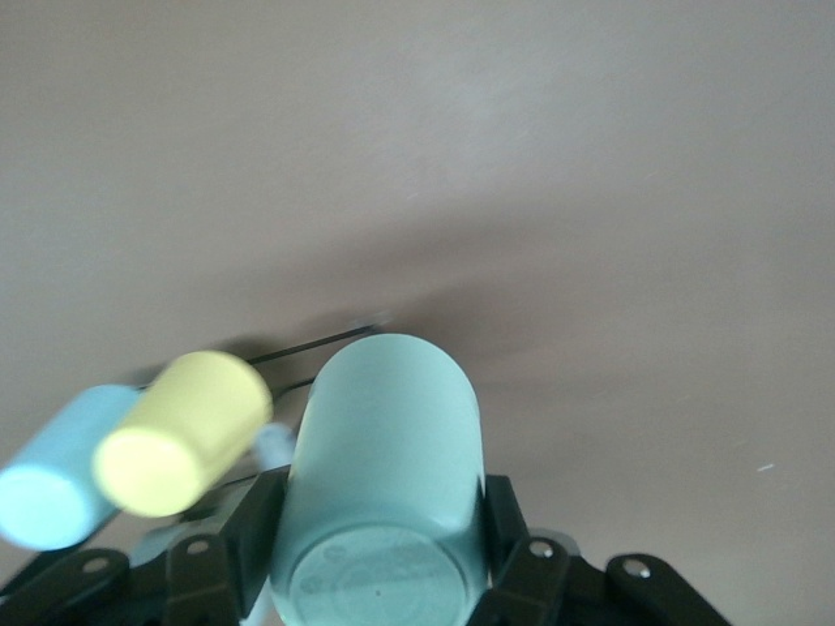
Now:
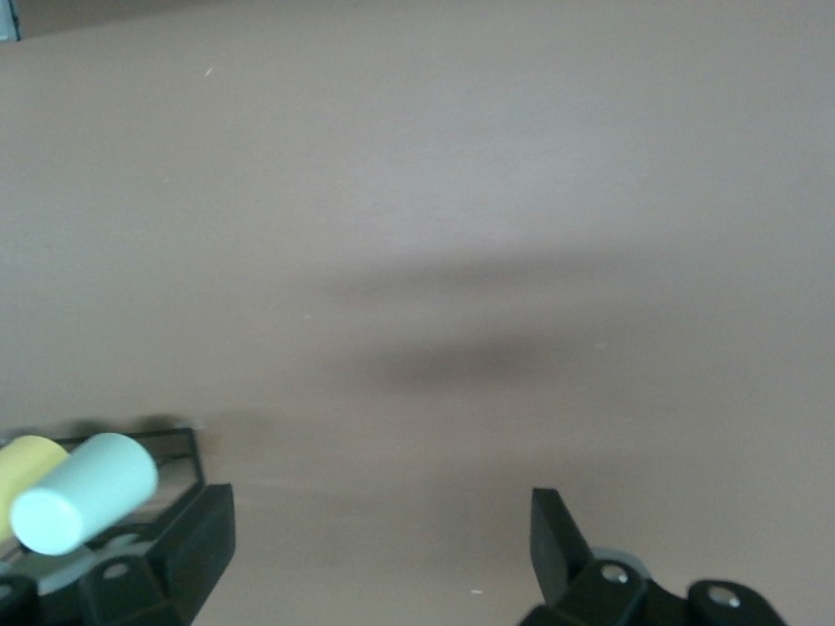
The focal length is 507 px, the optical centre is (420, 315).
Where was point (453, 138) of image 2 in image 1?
out of view
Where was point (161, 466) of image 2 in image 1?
hidden
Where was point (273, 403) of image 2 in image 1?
[483, 269]
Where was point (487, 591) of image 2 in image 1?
[780, 465]
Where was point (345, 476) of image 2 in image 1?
[587, 350]
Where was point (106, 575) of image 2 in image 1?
on the gripper
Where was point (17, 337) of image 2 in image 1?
[122, 245]
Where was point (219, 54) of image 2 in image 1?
out of view
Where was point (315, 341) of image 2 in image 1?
[535, 169]
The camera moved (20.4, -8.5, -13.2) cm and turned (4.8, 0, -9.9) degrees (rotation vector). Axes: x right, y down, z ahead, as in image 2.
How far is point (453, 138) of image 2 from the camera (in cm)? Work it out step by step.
In image 1: out of view, so can't triangulate
Estimated depth ≈ 46.0 cm
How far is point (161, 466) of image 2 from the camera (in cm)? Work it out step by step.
In image 1: hidden, so can't triangulate
Estimated depth ≈ 54.4 cm
